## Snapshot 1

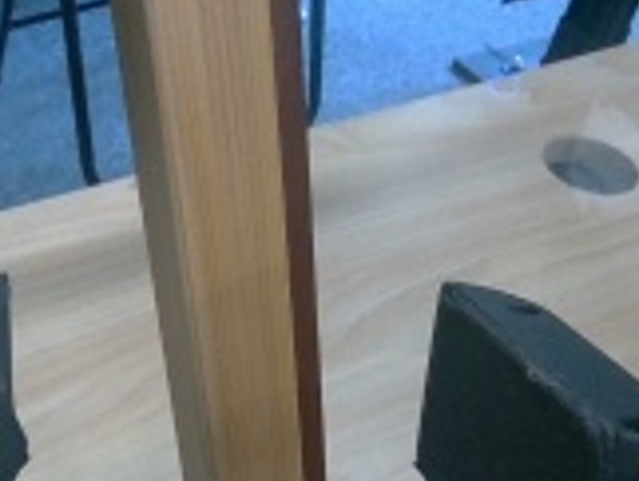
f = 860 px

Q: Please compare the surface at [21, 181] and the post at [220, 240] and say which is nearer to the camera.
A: The post at [220, 240] is nearer.
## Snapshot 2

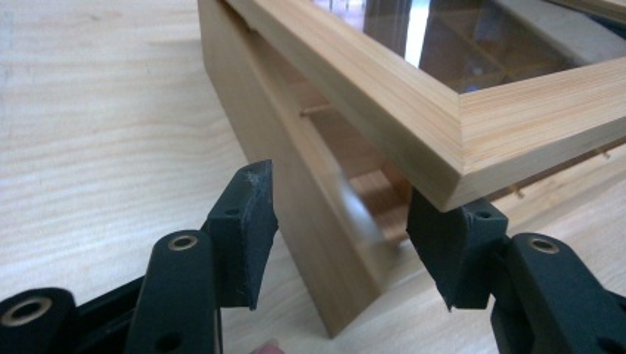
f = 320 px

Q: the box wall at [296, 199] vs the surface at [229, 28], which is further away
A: The surface at [229, 28], it's more distant.
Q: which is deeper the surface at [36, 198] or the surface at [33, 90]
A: The surface at [33, 90], by depth.
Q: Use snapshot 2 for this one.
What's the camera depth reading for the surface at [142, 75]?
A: That's 248 mm.
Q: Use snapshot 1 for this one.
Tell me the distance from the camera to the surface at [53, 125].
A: Maybe 1405 mm.
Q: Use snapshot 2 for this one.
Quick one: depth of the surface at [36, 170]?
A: I'd say 186 mm.
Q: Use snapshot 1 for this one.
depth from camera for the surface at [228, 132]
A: I'd say 123 mm.
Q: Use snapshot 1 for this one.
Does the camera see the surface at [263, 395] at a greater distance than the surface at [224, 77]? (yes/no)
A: yes
